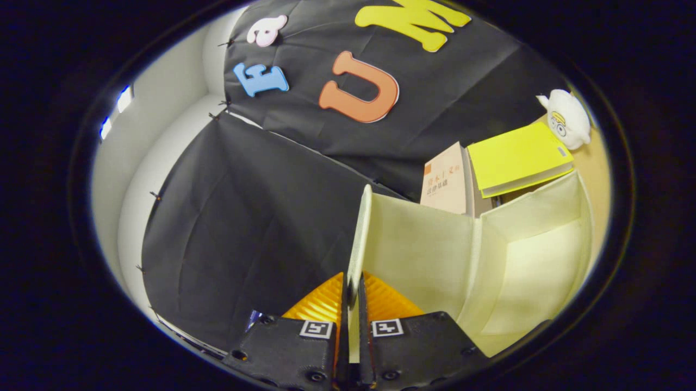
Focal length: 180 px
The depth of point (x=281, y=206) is 73.9 cm.
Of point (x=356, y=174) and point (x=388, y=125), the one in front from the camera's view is point (x=388, y=125).
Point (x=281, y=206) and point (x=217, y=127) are 70.3 cm apart.
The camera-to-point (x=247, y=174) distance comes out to 71.7 cm.
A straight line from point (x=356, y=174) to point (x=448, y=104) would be 57.6 cm long.
